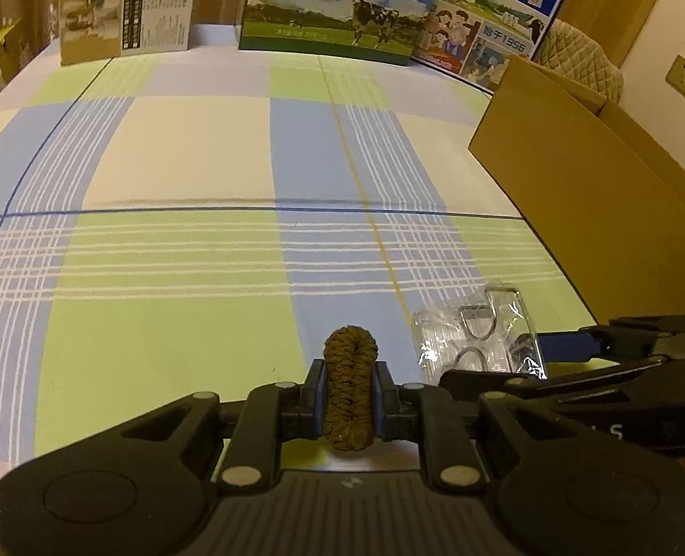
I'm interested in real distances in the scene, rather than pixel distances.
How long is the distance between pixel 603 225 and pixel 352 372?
0.811 feet

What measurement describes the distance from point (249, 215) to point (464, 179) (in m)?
0.218

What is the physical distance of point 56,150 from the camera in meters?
0.239

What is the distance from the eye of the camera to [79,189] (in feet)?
0.730

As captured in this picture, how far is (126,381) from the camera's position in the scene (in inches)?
6.26

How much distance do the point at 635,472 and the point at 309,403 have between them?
3.43 inches

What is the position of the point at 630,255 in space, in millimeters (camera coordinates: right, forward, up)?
(225, 231, 18)

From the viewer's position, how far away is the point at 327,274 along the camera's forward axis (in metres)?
0.234

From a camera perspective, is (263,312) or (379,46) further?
(379,46)

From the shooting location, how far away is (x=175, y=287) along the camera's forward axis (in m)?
0.200

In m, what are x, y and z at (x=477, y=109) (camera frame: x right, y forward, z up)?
(0.200, 0.493, 0.252)

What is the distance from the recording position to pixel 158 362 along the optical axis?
0.170 meters

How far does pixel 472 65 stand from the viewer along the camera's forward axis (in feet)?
1.765

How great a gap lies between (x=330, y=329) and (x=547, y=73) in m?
0.361

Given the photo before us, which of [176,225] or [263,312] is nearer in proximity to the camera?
[263,312]

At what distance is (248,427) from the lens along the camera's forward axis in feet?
0.258

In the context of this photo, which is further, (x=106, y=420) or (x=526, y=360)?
(x=526, y=360)

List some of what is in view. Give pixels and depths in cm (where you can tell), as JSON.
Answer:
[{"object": "blue milk carton", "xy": [501, 21], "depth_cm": 46.3}, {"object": "tan carton", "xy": [126, 11], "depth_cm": 31.2}, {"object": "brown braided hair tie", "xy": [350, 387]}, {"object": "packet", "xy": [476, 337], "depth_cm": 21.4}, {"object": "cow", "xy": [372, 15], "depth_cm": 44.0}]
